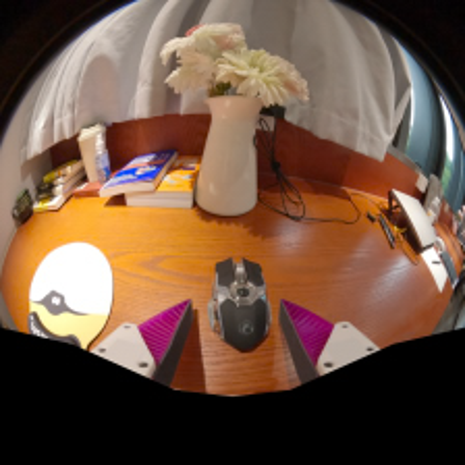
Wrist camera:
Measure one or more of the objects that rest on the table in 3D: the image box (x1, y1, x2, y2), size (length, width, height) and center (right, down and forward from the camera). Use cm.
1. black computer mouse: [208, 259, 272, 351], [10.9, 6.7, 3.6], [0.5, 8.2, 19.7] cm

